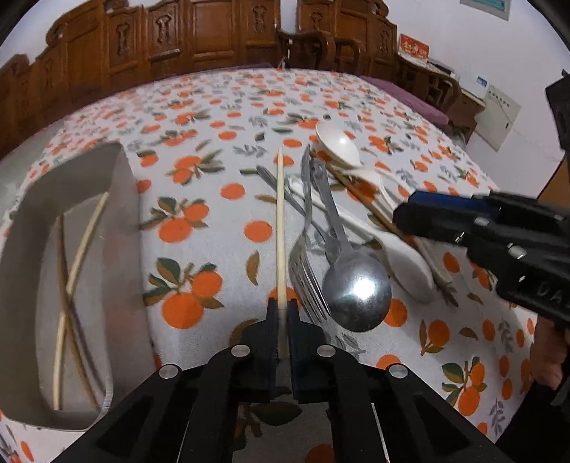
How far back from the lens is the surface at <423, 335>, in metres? The depth is 0.130 metres.
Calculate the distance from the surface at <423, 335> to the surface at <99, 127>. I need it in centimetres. I'd say 53.0 centimetres.
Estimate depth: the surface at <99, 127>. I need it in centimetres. 28.9 centimetres, roughly.
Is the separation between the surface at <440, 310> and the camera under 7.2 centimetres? no
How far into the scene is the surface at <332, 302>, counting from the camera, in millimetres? About 120 millimetres.
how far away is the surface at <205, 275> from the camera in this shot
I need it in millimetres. About 144 millimetres.
